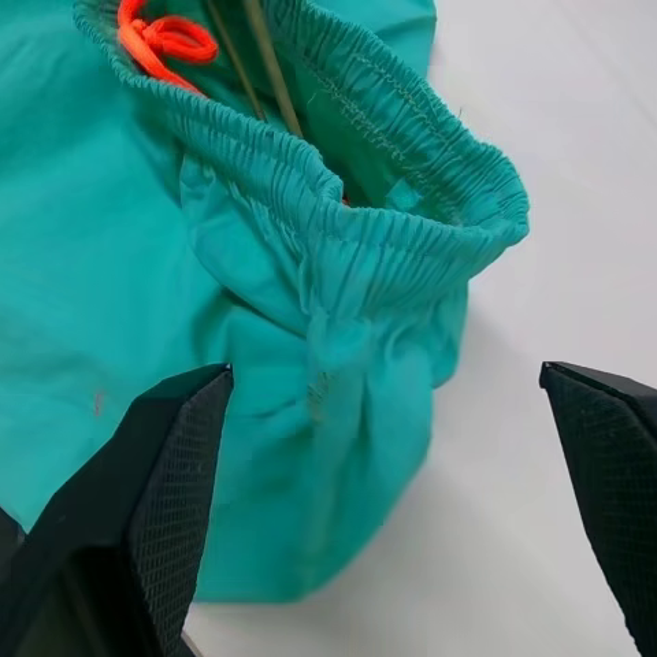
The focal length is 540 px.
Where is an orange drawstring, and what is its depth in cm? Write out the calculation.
Position in the image: (177, 37)
Edge pixels: (118, 24), (205, 64)
Apparent size = sqrt((205 - 118)^2 + (64 - 24)^2) = 96 px
Actual size ≈ 3.1 cm
Distance from the camera = focal length * actual size / apparent size = 540 * 3.1 / 96 = 17.4 cm
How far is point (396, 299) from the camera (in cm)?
12.6
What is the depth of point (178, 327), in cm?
18.2
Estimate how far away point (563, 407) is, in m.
0.098
